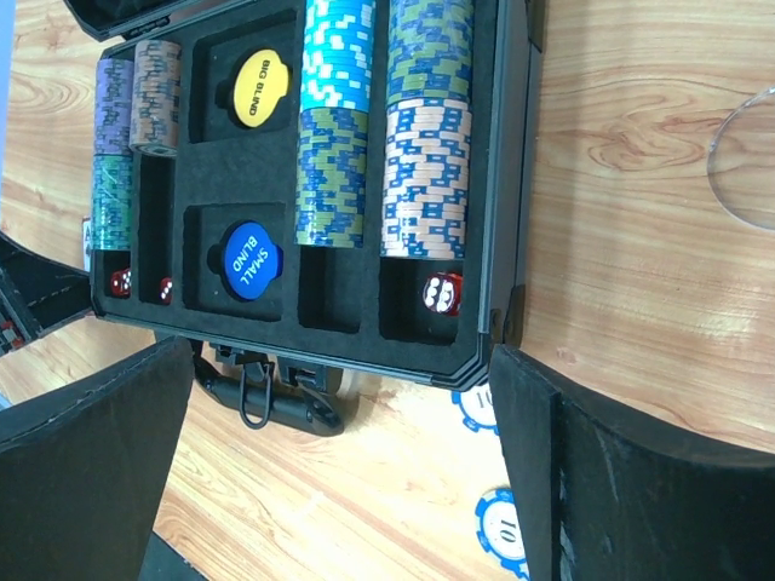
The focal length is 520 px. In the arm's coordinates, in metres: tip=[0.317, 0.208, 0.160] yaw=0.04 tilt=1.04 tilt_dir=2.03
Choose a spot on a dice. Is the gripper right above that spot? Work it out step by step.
Dice: pixel (441, 295)
Going straight down, the gripper lands at: (470, 333)
Gap right in the image ≈ -0.016 m
Gap up in the image ≈ 0.017 m
Image right, in the arm's axes = (cos(yaw), sin(yaw)) = (cos(0.04), sin(0.04)) = (0.999, 0.040)
Image up, in the arm's axes = (-sin(yaw), cos(yaw)) = (-0.040, 0.999)
Move = gap right · image right + gap up · image up = -0.016 · (0.999, 0.040) + 0.017 · (-0.040, 0.999) = (-0.017, 0.016) m
Target = tip + move = (0.317, 0.208) + (-0.017, 0.016) = (0.300, 0.224) m
Length of the move = √((-0.017)² + 0.016²) = 0.023 m
Lined up (within 0.02 m)? 0.023 ≥ 0.02, so no
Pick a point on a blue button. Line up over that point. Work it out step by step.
Blue button: pixel (252, 259)
Going straight down, the gripper lands at: (470, 333)
Gap right in the image ≈ -0.150 m
Gap up in the image ≈ 0.041 m
Image right, in the arm's axes = (cos(yaw), sin(yaw)) = (cos(0.04), sin(0.04)) = (0.999, 0.040)
Image up, in the arm's axes = (-sin(yaw), cos(yaw)) = (-0.040, 0.999)
Move = gap right · image right + gap up · image up = -0.150 · (0.999, 0.040) + 0.041 · (-0.040, 0.999) = (-0.151, 0.035) m
Target = tip + move = (0.317, 0.208) + (-0.151, 0.035) = (0.166, 0.243) m
Length of the move = √((-0.151)² + 0.035²) = 0.155 m
Lined up to begin with (within 0.02 m)? 0.155 ≥ 0.02, so no
